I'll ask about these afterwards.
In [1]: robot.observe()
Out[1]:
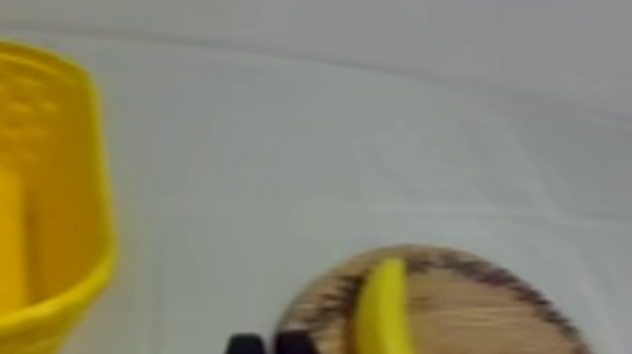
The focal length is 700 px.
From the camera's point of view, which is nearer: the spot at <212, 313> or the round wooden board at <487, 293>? The spot at <212, 313>.
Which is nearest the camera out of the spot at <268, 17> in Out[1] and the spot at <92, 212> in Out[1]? The spot at <92, 212> in Out[1].
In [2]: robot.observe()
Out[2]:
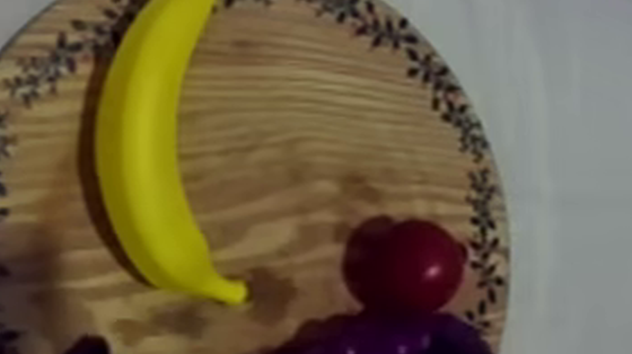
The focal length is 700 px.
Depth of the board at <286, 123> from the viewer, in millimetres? 369 mm.
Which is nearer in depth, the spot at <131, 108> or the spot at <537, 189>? The spot at <131, 108>.
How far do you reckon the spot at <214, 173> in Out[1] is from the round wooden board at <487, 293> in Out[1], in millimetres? 263 mm.
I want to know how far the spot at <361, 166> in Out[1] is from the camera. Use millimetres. 673 mm.
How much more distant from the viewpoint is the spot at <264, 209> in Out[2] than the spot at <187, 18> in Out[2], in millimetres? 55 mm.
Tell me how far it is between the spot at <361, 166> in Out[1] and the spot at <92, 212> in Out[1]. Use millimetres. 333 mm.
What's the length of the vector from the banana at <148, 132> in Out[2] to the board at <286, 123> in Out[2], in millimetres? 98 mm.
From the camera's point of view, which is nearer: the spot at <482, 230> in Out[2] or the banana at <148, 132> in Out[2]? The banana at <148, 132> in Out[2].
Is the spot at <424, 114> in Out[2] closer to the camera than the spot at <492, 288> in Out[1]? Yes.
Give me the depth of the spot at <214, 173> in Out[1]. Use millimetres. 595 mm.
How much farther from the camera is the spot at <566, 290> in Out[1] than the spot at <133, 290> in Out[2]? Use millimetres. 344 mm.
